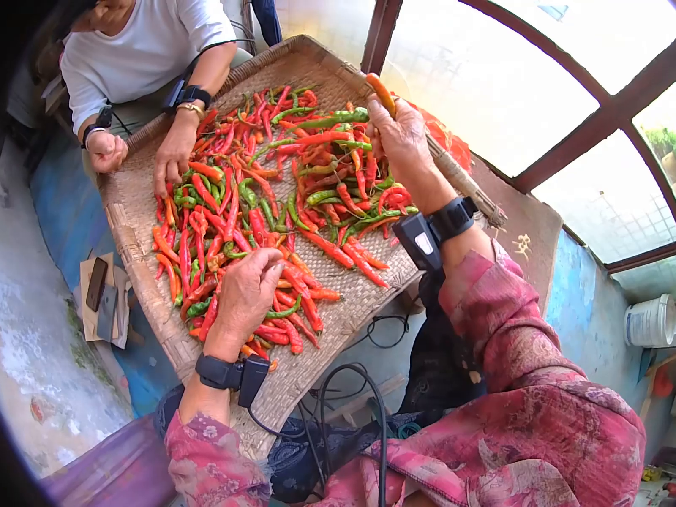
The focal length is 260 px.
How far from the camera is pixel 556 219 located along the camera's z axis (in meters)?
0.919

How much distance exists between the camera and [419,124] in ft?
0.881

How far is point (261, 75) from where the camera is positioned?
49.7 cm

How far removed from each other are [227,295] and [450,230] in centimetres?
27.0

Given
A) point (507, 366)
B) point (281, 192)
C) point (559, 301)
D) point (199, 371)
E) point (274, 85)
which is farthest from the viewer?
point (559, 301)

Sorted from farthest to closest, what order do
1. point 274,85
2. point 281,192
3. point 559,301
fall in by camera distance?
point 559,301
point 274,85
point 281,192

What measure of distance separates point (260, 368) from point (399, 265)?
0.285 m

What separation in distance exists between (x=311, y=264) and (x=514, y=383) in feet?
1.166

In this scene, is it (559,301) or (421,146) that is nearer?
(421,146)

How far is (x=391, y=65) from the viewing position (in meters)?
0.783

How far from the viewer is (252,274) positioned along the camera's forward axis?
0.298m

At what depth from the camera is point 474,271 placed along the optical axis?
0.263m

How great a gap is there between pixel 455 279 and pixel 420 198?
0.103 metres

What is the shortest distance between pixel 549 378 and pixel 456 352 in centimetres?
18.9

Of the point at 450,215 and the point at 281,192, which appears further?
the point at 281,192

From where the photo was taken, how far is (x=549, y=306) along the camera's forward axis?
2.748 feet

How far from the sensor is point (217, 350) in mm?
259

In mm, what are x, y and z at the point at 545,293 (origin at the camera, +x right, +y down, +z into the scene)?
(889, 170, 851)

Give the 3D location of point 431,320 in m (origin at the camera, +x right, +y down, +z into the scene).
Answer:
(0.145, 0.106, 0.379)

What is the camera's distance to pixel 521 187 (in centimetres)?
96.0

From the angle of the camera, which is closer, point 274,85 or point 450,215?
point 450,215

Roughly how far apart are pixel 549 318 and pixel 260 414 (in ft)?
3.758

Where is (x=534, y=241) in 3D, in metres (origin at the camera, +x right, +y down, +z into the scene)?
(0.860, -0.060, 0.905)
